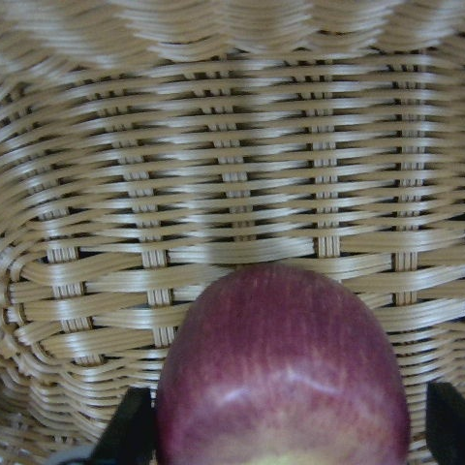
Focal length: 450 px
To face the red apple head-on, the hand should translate 0.005m left and 0.027m up.
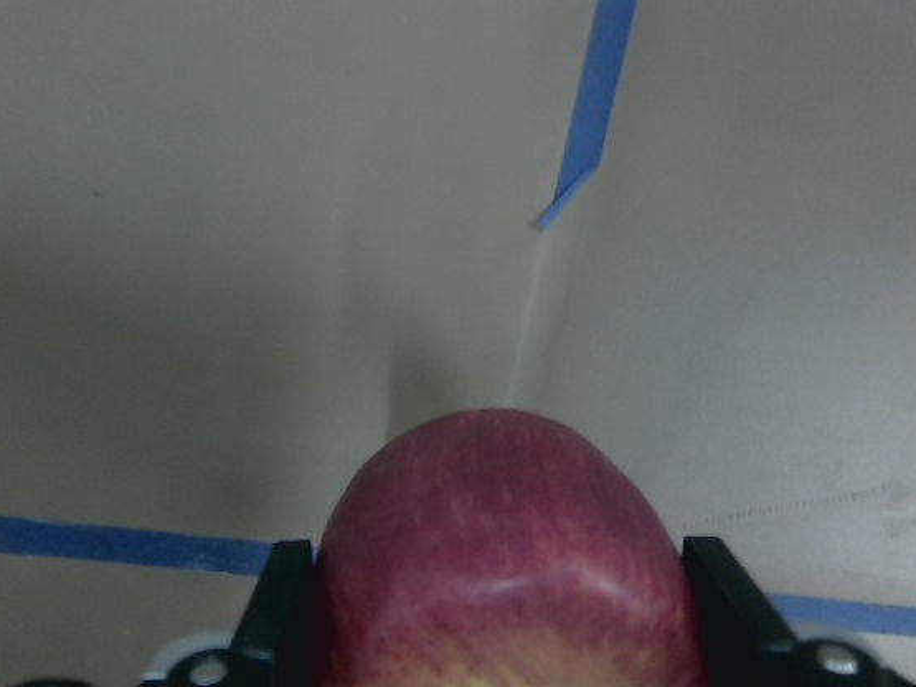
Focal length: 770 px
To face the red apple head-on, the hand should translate 0.003m left and 0.018m up.
